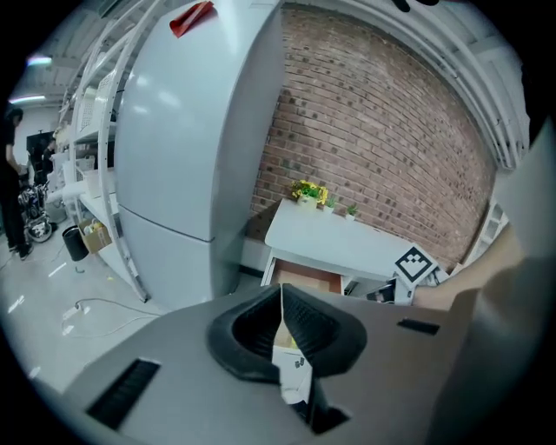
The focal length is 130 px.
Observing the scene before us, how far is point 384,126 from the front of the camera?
2.115 feet

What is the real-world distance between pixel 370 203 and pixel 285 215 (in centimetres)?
72.2

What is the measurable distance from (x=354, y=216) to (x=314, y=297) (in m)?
0.878

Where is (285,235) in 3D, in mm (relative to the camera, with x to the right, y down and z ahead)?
(20, 44, 420)

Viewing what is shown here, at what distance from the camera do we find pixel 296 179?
84.9 cm

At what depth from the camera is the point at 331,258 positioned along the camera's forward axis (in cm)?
37.0

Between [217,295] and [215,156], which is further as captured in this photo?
[217,295]

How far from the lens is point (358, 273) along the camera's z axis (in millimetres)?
403

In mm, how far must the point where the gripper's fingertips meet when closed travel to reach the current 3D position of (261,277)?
1123

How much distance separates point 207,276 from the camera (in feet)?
1.348

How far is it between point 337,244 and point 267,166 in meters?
0.655

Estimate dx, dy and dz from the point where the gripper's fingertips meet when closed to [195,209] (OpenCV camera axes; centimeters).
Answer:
(-23.1, -8.7, 20.7)

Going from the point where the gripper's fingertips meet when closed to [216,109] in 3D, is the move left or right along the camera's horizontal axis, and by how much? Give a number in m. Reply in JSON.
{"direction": "left", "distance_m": 0.147}

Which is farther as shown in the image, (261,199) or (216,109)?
(261,199)

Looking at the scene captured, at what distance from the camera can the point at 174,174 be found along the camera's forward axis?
0.283 metres

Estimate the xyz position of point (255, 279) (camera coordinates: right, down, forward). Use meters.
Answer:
(-0.205, 0.513, 1.092)

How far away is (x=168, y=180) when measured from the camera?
11.42 inches

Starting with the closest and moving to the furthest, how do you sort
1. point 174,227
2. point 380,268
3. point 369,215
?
point 174,227 → point 380,268 → point 369,215

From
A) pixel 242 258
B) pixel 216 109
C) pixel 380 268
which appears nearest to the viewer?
pixel 216 109

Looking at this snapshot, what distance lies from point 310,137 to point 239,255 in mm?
932

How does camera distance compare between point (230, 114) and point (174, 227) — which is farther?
point (174, 227)

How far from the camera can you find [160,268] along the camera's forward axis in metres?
0.436

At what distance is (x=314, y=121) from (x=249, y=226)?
0.867 metres

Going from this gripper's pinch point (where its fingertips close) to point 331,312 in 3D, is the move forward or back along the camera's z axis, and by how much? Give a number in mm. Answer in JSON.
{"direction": "back", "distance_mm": 48}

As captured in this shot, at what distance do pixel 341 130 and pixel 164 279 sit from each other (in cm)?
129.1

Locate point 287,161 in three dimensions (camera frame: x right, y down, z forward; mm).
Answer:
(58, -393, 809)

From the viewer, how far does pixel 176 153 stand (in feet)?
0.863
